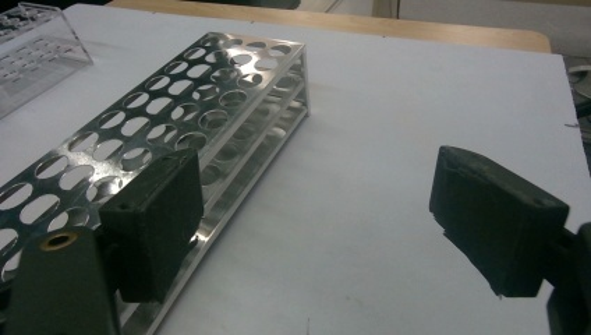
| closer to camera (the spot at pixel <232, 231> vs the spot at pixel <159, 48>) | the spot at pixel <232, 231> |
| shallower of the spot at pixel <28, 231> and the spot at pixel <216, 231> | the spot at pixel <28, 231> |
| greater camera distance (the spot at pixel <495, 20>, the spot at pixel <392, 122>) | the spot at pixel <495, 20> |
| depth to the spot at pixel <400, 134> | 27.9 cm |
